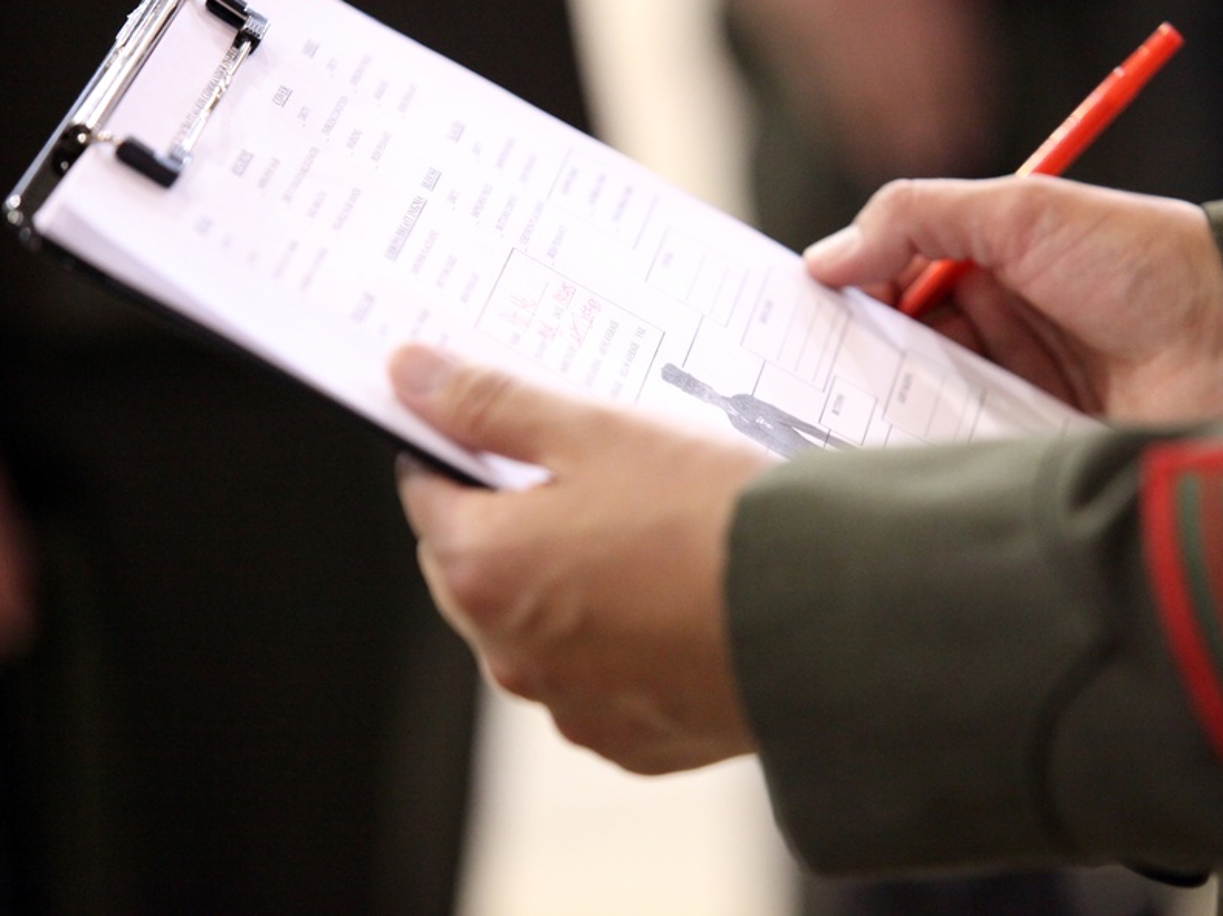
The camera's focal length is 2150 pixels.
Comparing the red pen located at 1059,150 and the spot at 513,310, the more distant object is the red pen located at 1059,150.
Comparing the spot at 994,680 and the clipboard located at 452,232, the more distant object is the clipboard located at 452,232.
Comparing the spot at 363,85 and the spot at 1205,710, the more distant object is the spot at 363,85.
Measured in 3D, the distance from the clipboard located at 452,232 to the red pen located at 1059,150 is 0.199 metres.
